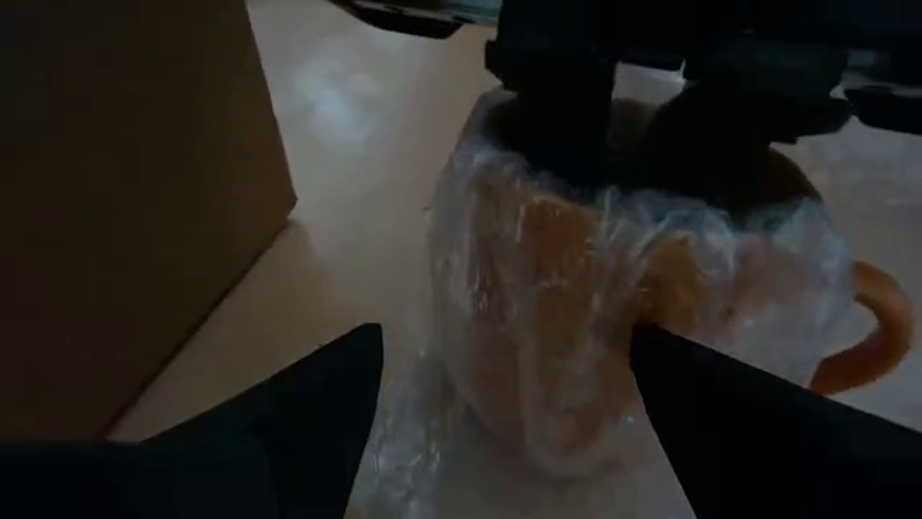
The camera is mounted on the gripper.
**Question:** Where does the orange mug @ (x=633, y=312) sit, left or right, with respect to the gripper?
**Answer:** Right

